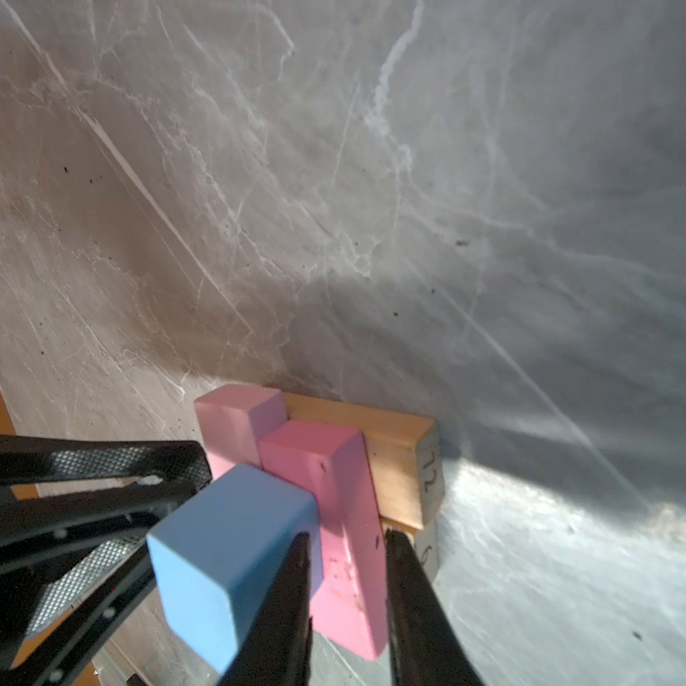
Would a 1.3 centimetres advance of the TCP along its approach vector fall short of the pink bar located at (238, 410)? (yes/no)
yes

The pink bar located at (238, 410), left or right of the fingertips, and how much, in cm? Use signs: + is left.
3.2

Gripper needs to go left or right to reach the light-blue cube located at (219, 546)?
left

